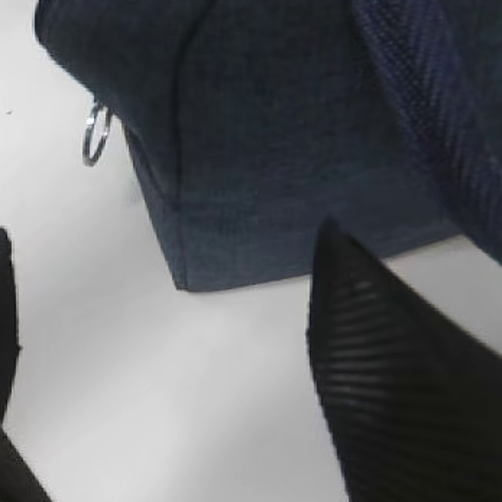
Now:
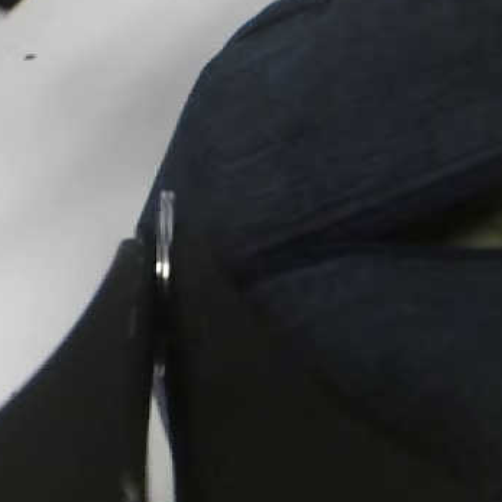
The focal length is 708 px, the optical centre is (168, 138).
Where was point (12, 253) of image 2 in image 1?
[23, 14]
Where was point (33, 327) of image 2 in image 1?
[37, 70]
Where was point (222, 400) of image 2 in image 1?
on the gripper
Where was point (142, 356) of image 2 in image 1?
on the gripper
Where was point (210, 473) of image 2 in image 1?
on the gripper
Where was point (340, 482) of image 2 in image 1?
on the gripper
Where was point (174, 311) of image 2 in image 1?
on the gripper
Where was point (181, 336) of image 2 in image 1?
on the gripper
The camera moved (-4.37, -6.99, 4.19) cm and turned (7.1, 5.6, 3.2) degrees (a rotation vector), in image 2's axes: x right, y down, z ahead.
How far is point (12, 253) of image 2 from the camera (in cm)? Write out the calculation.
Match in image 1: (23, 14)
Lens distortion: small
Without the rotation = (23, 14) rotated by (-7.1, -5.6, -3.2) degrees = (-53, 111)
Disparity in y = 111 - 253 = -142 px
Pixels from centre = 111 - 138 = -27 px
Depth = (focal length × move down - pixels from centre × move ahead) / disparity = (708 × (-6.99) - (-27) × 4.19) / (-142) = (-4948.92 - (-113.13)) / (-142) = -4835.79 / (-142) = 34.1 cm
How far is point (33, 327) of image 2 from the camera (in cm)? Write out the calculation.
Match in image 1: (37, 70)
Lens distortion: small
Without the rotation = (37, 70) rotated by (-7.1, -5.6, -3.2) degrees = (-37, 167)
Disparity in y = 167 - 327 = -160 px
Pixels from centre = 167 - 138 = 29 px
Depth = (focal length × move down - pixels from centre × move ahead) / disparity = (708 × (-6.99) - 29 × 4.19) / (-160) = (-4948.92 - 121.51) / (-160) = -5070.43 / (-160) = 31.7 cm
